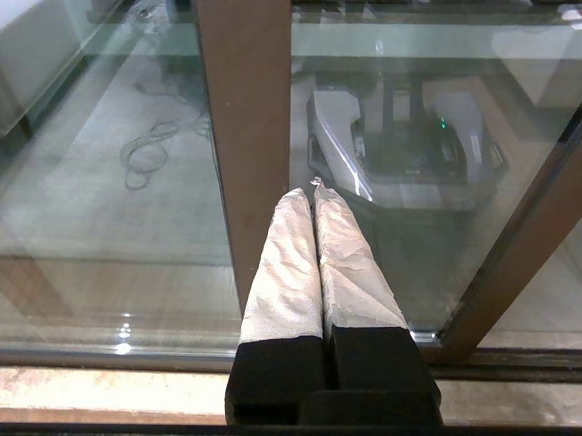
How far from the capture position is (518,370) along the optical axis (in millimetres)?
939

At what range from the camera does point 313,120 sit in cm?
49.6

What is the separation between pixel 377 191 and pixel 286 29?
0.33m

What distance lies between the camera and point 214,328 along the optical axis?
0.95 meters

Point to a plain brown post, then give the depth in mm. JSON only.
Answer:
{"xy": [244, 120], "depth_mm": 412}

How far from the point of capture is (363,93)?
1.555 feet

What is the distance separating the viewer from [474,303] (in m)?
0.83

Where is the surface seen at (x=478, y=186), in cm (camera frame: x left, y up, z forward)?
(-28.2, 4.8, 60.5)

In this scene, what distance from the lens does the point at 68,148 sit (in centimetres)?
52.5

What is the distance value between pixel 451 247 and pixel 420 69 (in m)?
0.38

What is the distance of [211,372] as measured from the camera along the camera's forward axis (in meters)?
1.04

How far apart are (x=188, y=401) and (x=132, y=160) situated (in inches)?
29.05

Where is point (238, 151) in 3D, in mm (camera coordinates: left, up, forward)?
(60, 75, 443)

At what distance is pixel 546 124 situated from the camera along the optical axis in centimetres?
51.8

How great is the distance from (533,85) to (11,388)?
136.9 cm

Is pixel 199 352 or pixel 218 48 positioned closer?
pixel 218 48

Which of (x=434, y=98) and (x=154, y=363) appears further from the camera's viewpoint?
(x=154, y=363)

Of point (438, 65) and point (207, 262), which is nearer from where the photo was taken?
point (438, 65)
